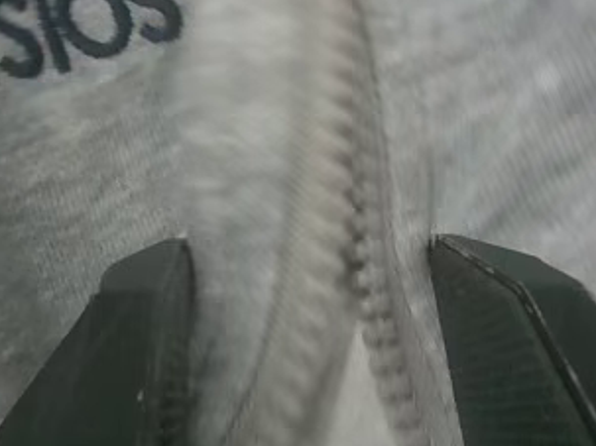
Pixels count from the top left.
From the camera, how far is the zipper at (335, 162)?
Answer: 104 mm.
please estimate depth for the surface at (38, 195)
Answer: Approximately 99 mm.
Need depth of the surface at (6, 83) from the camera.
Answer: About 99 mm from the camera.
How far away from the viewer does the surface at (398, 185) sit?
Answer: It's 106 mm away.
